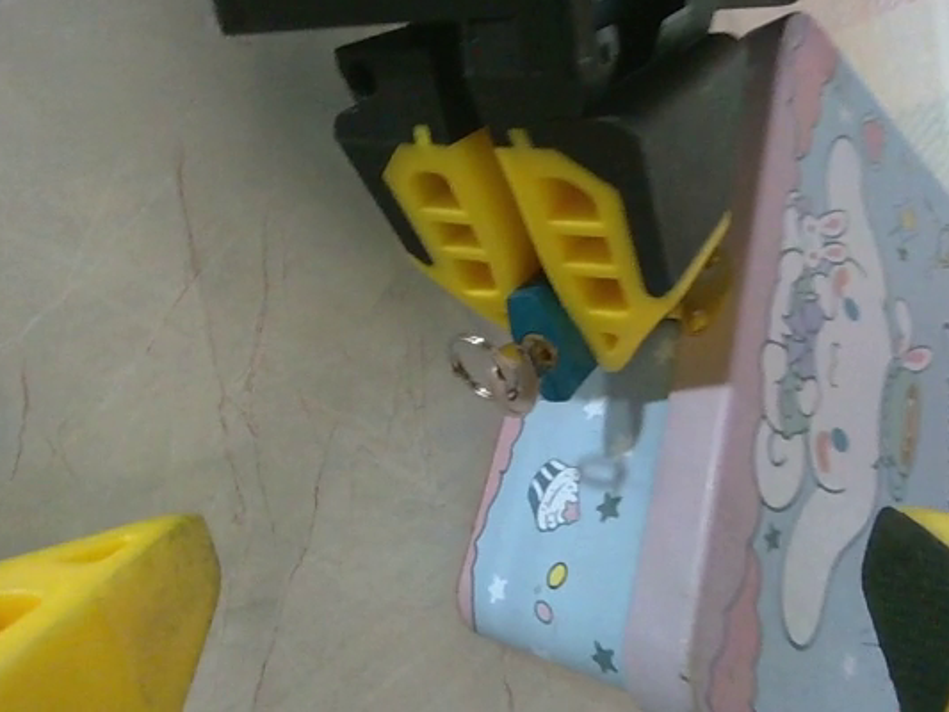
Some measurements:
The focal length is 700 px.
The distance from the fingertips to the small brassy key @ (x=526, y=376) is 0.046m.
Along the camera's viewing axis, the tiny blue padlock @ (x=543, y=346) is 0.140m out.
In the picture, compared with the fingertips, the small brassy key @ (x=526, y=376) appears higher.
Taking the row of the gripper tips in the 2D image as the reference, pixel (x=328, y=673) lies below it.
